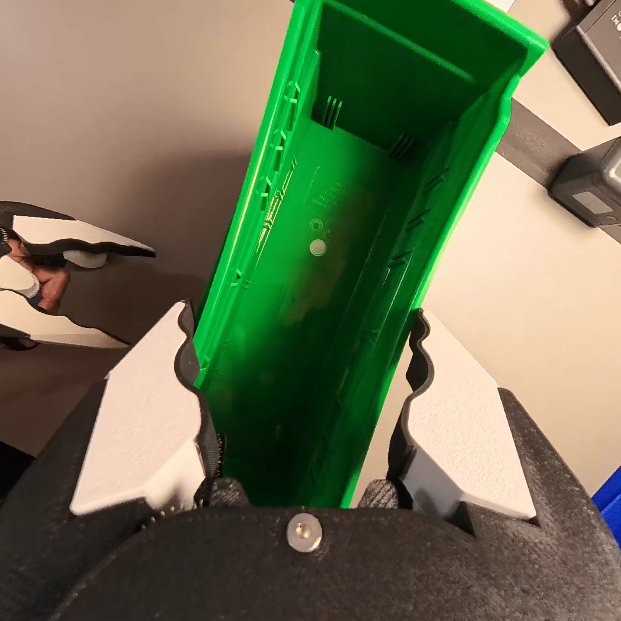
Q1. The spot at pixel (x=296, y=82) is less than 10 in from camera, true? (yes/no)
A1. Yes.

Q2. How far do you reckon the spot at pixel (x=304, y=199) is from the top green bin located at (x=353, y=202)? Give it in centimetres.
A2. 3.7 cm.

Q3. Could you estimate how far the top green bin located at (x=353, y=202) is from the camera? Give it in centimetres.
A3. 23.0 cm.

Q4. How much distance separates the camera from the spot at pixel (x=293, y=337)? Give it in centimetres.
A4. 22.7 cm.

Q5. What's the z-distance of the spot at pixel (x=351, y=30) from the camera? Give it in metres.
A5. 0.159 m.

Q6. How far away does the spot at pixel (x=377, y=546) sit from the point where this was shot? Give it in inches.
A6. 1.9 in.

